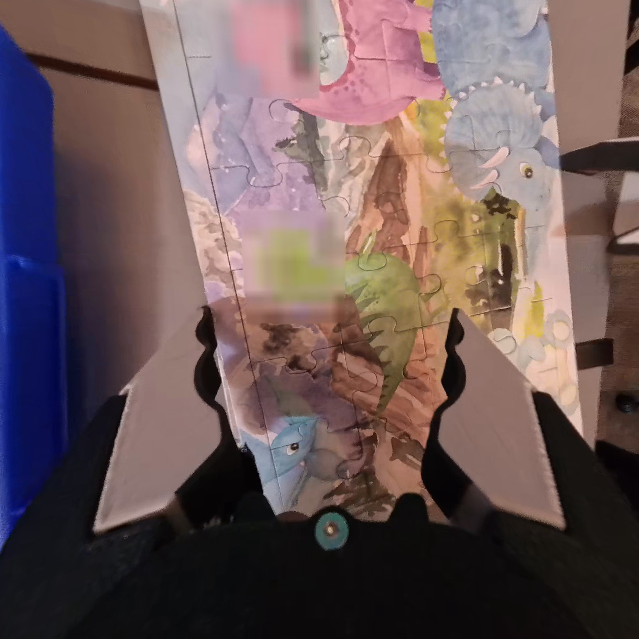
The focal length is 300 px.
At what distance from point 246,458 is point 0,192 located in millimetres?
134

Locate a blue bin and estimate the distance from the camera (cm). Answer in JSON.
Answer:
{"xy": [9, 285], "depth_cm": 9.6}

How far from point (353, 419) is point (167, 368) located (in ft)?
0.334

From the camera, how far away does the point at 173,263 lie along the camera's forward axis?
14.8cm

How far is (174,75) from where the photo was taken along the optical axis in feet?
0.480

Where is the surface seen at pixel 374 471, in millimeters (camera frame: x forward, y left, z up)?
(166, -32, -87)

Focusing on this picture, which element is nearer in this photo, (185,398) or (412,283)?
(185,398)

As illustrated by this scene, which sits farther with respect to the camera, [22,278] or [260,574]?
[22,278]

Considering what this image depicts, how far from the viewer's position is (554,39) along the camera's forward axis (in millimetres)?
190

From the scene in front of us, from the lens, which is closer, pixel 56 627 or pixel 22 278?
pixel 56 627

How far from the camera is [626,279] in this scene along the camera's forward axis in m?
1.132

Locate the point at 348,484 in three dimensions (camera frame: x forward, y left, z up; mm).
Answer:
(163, -17, -92)

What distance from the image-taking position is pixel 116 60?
5.62 inches

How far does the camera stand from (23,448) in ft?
0.332

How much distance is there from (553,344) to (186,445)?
220 mm

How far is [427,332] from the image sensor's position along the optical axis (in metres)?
0.169

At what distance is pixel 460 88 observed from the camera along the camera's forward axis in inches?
6.65

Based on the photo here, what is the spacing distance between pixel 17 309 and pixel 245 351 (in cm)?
8.0
